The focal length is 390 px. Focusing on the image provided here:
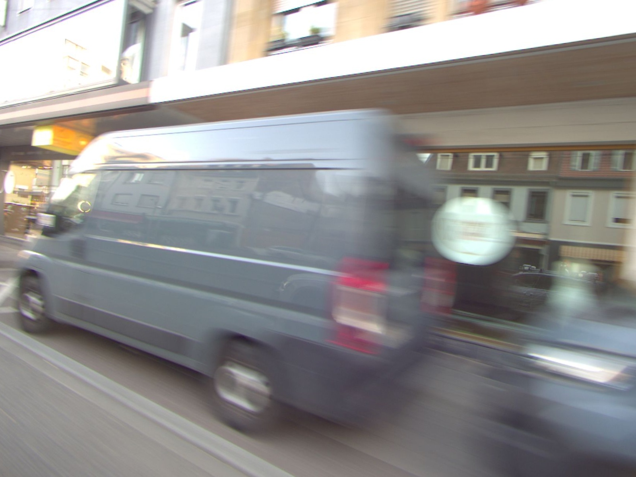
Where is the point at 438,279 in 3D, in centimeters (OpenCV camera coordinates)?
(127, 42, 407)

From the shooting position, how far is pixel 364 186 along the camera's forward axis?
254 centimetres

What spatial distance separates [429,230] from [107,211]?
3.24 metres

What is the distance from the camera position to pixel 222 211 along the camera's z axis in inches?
125

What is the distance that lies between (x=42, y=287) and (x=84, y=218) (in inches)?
48.6

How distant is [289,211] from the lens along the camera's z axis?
281 cm

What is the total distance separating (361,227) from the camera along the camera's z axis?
2525mm

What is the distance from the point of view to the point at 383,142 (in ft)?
9.03

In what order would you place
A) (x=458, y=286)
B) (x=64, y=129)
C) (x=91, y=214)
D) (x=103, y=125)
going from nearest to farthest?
(x=91, y=214) → (x=103, y=125) → (x=64, y=129) → (x=458, y=286)

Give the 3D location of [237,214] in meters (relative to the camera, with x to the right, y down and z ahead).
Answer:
(-0.63, -0.18, 3.11)

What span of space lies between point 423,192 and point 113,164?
10.1ft

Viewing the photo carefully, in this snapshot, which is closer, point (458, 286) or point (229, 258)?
point (229, 258)

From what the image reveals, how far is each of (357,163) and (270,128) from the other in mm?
872

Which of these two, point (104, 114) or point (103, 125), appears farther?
point (103, 125)

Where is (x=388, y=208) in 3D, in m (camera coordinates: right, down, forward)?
(0.51, -0.20, 2.80)

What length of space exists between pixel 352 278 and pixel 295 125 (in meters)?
1.20

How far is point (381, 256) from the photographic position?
276 centimetres

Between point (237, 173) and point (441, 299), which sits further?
point (441, 299)

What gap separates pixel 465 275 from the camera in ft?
44.6

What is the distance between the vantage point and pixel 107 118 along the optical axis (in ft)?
30.0

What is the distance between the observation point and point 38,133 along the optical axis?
10.8 metres

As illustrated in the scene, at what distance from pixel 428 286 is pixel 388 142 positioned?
1556mm

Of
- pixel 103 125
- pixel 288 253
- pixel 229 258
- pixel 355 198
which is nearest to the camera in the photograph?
pixel 355 198
